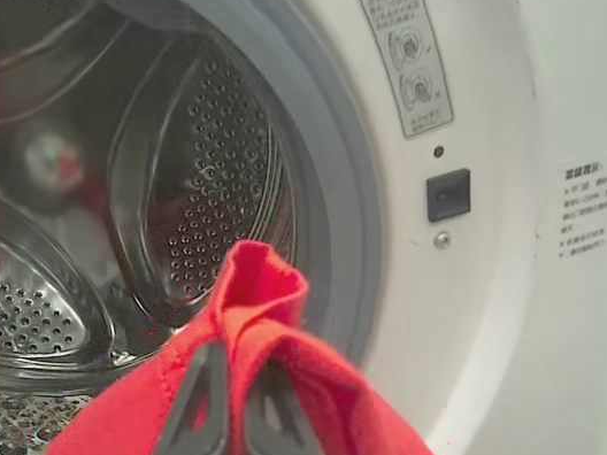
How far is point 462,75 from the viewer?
0.851 ft

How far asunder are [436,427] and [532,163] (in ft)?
0.482

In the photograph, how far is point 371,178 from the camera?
0.856 feet

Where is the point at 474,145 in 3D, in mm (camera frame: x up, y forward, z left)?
(36, 271, -76)

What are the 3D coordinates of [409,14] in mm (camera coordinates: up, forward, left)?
(85, 244, -42)

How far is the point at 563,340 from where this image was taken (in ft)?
1.060

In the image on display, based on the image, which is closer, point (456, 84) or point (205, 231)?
point (456, 84)

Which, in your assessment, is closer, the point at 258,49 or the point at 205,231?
the point at 258,49

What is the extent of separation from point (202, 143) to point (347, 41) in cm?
34.9

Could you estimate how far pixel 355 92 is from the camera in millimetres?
249

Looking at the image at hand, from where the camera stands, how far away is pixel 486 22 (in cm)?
24.8

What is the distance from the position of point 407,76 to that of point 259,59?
0.066 meters

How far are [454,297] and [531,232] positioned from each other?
4.6cm

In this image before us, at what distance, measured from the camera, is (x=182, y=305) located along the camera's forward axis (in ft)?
2.004

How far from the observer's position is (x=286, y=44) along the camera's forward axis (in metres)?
0.229

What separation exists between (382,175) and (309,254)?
0.048m

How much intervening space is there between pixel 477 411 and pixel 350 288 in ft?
0.367

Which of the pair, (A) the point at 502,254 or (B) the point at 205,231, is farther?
(B) the point at 205,231

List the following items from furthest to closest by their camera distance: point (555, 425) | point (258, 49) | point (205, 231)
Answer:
point (205, 231) > point (555, 425) > point (258, 49)

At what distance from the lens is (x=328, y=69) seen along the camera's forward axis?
9.38 inches

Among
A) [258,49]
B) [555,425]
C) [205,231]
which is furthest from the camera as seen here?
[205,231]

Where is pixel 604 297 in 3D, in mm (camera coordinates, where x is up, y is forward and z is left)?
(-38, 319, -159)

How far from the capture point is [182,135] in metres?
0.555
